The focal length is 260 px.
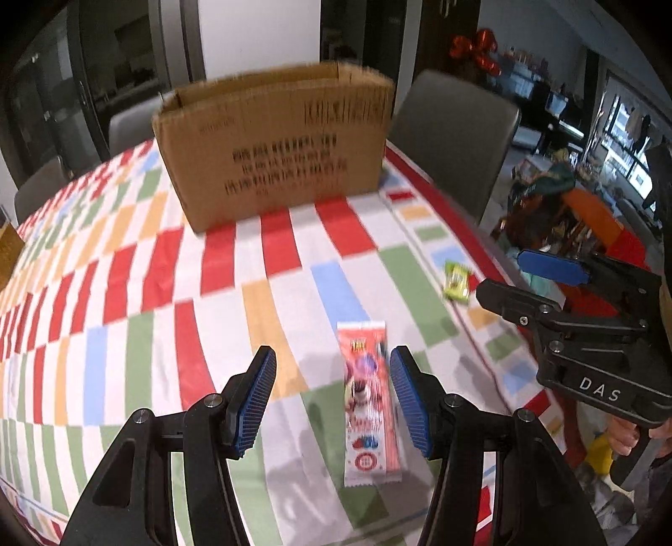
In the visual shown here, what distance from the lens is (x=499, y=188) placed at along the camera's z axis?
65.81 inches

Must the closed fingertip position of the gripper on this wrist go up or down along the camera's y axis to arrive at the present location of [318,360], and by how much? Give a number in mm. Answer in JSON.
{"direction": "down", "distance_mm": 24}

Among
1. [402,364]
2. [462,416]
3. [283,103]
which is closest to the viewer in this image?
[462,416]

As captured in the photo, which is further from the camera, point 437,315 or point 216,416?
point 437,315

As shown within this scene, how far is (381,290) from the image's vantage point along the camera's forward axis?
23.5 cm

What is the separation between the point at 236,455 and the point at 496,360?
0.222 m

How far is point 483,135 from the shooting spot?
503 mm

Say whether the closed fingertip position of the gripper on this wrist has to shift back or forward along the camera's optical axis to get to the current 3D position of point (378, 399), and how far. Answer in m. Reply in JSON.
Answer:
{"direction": "forward", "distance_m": 0.037}

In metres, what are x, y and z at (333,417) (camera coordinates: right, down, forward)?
(0.001, 0.096, 0.172)

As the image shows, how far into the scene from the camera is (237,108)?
0.169 m

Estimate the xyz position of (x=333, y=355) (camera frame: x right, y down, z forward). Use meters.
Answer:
(0.001, 0.055, 0.200)

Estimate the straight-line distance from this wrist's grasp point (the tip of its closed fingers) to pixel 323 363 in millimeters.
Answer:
70

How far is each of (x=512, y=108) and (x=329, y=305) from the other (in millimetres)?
671

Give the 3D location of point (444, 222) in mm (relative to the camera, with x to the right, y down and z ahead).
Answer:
(138, -78, 291)

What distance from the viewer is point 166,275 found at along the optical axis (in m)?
0.238

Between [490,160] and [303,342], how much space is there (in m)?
0.640

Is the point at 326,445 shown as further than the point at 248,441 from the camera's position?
Yes

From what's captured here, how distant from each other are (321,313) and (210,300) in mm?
106

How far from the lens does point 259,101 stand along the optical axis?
6.71 inches

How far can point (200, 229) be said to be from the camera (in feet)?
0.863

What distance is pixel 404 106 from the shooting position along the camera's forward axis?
0.656m

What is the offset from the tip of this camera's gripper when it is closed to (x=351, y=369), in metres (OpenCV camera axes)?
(0.014, 0.026, 0.052)

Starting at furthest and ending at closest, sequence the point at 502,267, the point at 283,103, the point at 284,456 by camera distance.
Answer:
1. the point at 502,267
2. the point at 283,103
3. the point at 284,456

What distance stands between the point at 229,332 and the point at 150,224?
0.219 metres

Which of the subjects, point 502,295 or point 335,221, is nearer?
point 502,295

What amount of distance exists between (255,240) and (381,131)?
0.590 ft

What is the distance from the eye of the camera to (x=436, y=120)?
1.961 ft
